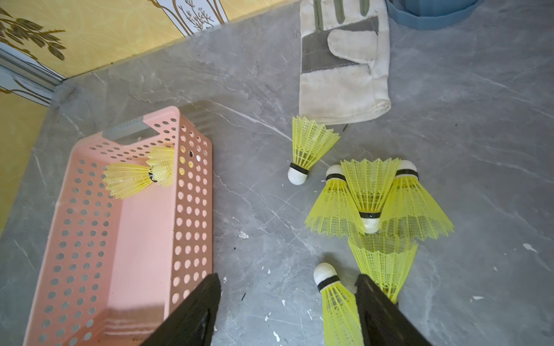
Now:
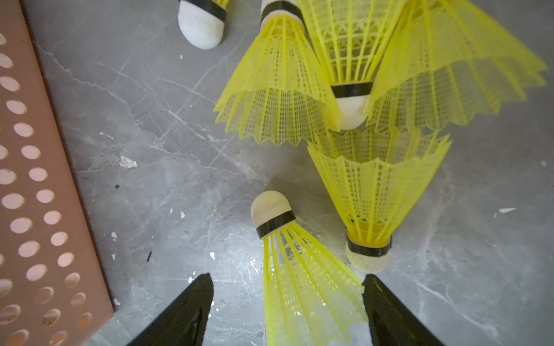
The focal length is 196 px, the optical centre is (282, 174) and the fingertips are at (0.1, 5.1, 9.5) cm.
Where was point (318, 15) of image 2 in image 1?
[352, 182]
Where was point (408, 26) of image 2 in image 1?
[394, 192]
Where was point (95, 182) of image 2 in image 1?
[222, 244]
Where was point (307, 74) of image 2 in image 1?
[347, 206]
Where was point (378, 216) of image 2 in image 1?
[384, 282]
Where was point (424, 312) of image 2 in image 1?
out of view
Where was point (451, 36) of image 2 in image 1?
[414, 202]
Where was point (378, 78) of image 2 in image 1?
[383, 211]
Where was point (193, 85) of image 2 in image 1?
[286, 199]
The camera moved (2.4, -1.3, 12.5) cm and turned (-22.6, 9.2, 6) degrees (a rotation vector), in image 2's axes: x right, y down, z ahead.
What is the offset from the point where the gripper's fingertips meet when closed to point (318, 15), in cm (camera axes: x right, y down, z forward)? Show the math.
In image 1: (352, 182)
Lens distortion: small, but non-square pixels can throw off triangulation
Depth by eye ~ 9.6 cm
Right of the camera ~ 1.8 cm
Down from the camera ~ -7.3 cm
From the fingertips = (right, down, depth) - fingertips = (1.8, -7.3, 9.6) - (0.1, 5.1, 9.5) = (1.7, -12.4, 0.1) cm
If I closed now, would that point be between the fingertips? no
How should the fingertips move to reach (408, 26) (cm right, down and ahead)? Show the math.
In image 1: (394, 192)
Lens distortion: small, but non-square pixels can throw off triangulation
Depth by eye ~ 9.1 cm
Right of the camera ~ 5.9 cm
Down from the camera ~ -6.5 cm
From the fingertips = (right, down, depth) - fingertips = (5.9, -6.5, 9.1) - (0.1, 5.1, 9.5) = (5.8, -11.6, -0.4) cm
If I closed now, would that point be between the fingertips? no
